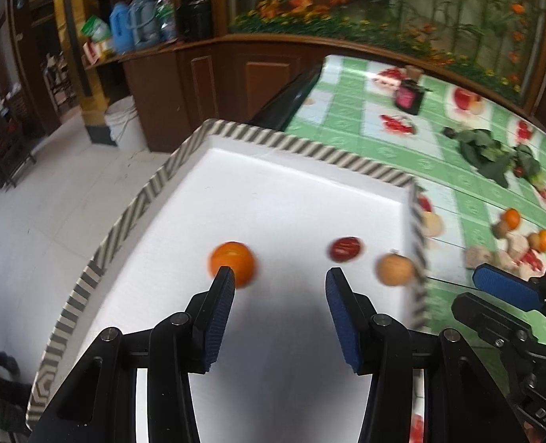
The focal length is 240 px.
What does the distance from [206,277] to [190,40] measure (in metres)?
1.309

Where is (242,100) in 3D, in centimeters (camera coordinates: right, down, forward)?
(-17.8, -68.6, 125.9)

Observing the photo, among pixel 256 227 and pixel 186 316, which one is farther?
pixel 256 227

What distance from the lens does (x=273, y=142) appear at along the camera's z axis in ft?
0.760

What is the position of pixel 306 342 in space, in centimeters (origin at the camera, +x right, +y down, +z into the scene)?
(2.2, 8.1, 14.7)

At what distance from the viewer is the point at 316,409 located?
11.9 centimetres

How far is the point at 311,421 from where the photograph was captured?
114 mm

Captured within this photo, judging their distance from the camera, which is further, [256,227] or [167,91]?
[167,91]

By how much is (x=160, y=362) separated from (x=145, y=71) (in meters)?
1.479

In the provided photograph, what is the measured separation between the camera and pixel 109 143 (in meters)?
1.593

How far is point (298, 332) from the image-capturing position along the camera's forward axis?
152mm

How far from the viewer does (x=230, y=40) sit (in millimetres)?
968

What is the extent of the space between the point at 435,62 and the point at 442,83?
770 mm

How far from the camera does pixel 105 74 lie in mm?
1190

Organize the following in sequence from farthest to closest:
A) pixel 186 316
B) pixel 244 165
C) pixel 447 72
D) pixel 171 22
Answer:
pixel 171 22, pixel 447 72, pixel 244 165, pixel 186 316

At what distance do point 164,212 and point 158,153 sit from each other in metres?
1.549

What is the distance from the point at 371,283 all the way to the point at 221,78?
1.347 metres

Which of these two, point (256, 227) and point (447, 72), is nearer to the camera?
point (256, 227)

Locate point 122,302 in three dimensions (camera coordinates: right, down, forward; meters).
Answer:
(-0.111, 0.061, 0.149)

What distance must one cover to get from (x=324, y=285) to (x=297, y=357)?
0.187 ft

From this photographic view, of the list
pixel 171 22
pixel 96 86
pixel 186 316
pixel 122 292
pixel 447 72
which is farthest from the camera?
pixel 96 86

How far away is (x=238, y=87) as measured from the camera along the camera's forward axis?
3.939 feet

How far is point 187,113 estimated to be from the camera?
1.232 meters
